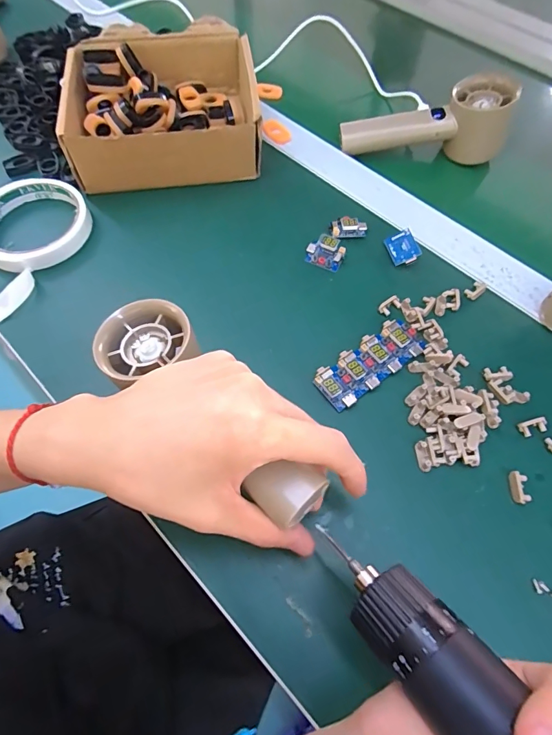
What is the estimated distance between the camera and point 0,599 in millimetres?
318

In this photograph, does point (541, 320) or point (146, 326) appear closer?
point (146, 326)

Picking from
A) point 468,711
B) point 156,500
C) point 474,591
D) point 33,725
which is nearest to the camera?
point 468,711

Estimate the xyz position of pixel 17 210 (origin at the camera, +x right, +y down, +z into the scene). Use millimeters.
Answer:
(-231, -140, 366)

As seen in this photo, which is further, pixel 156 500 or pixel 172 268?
pixel 172 268

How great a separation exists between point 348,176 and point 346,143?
0.044 metres

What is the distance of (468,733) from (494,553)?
0.406ft

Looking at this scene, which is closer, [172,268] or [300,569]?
[300,569]

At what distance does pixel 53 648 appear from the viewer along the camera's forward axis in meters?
0.297

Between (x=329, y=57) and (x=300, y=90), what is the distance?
1.76 inches

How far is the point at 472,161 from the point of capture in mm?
404

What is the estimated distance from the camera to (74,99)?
36.5 centimetres

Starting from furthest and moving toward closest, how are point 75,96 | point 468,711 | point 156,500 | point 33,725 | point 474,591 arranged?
point 75,96 > point 33,725 > point 474,591 > point 156,500 > point 468,711

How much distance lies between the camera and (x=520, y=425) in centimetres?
27.6

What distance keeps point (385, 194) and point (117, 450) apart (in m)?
0.328

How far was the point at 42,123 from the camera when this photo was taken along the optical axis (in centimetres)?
39.4

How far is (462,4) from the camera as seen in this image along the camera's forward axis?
586mm

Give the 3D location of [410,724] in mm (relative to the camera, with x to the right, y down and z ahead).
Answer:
(51, 136, 157)

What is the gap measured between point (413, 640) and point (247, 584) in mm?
112

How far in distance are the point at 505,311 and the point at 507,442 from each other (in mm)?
108

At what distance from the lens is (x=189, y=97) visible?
16.11 inches

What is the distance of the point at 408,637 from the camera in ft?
0.508

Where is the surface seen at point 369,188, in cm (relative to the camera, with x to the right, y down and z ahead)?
(8.6, -16.5, 38.1)
